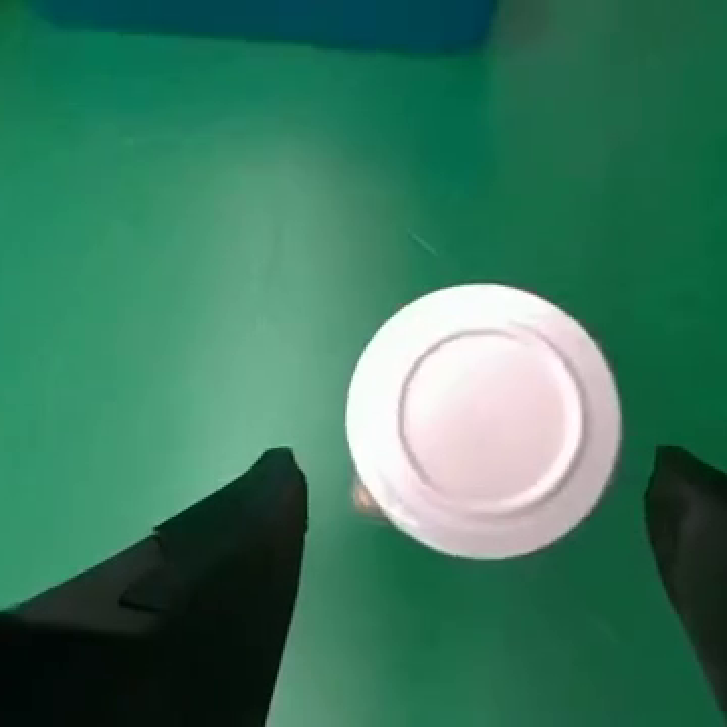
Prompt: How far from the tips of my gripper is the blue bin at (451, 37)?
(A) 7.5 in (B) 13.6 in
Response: A

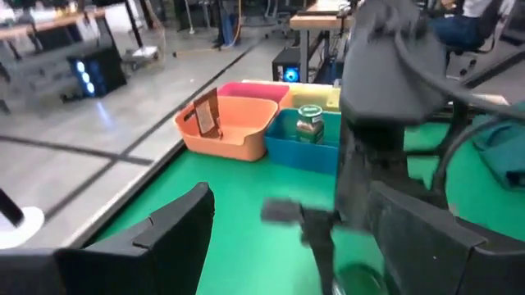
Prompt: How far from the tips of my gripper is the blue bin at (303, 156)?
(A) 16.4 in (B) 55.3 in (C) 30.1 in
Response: A

